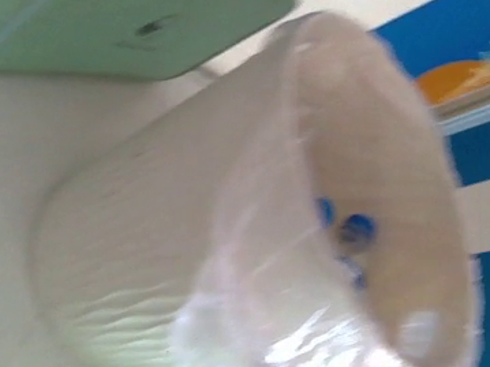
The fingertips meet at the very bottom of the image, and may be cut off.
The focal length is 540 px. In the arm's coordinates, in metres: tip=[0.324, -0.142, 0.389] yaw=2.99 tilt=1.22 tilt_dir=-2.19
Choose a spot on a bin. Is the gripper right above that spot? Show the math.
Bin: at (159, 259)
Spot straight below the gripper: left of the image
Gap right in the image ≈ 0.144 m
Gap up in the image ≈ 0.110 m
Image right, in the arm's axes = (cos(yaw), sin(yaw)) = (cos(2.99), sin(2.99)) = (-0.989, 0.151)
Image up, in the arm's axes = (-sin(yaw), cos(yaw)) = (-0.151, -0.989)
Move = gap right × image right + gap up × image up = 0.144 × (-0.989, 0.151) + 0.110 × (-0.151, -0.989) = (-0.159, -0.087) m
Goal = tip + move = (0.324, -0.142) + (-0.159, -0.087) = (0.165, -0.229) m
Distance to move = √((-0.159)² + (-0.087)²) = 0.181 m
Lined up (within 0.02 m)? 0.181 ≥ 0.02, so no
